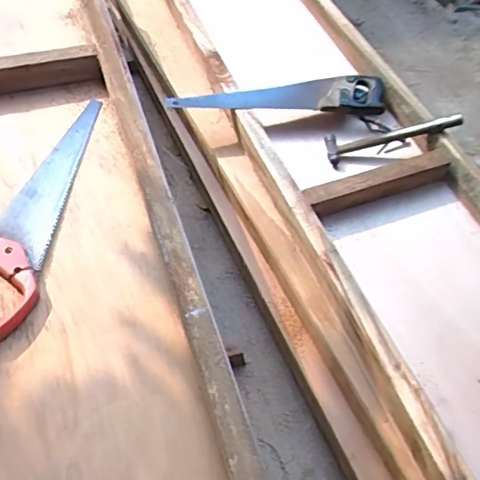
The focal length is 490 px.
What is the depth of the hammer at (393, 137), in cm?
102.3
